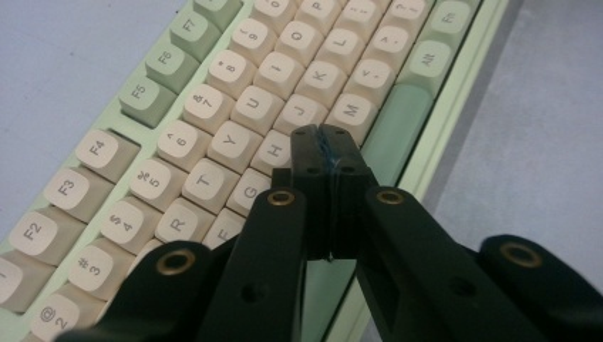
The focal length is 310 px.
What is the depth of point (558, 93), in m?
0.146
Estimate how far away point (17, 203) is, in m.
0.165
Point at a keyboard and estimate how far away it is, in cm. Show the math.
Location: (258, 67)
Edges: (32, 204), (498, 25)
Apparent size = sqrt((498 - 32)^2 + (204 - 25)^2) = 499 px
Actual size ≈ 21.4 cm
Depth = focal length * actual size / apparent size = 310 * 21.4 / 499 = 13.3 cm
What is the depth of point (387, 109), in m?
0.124
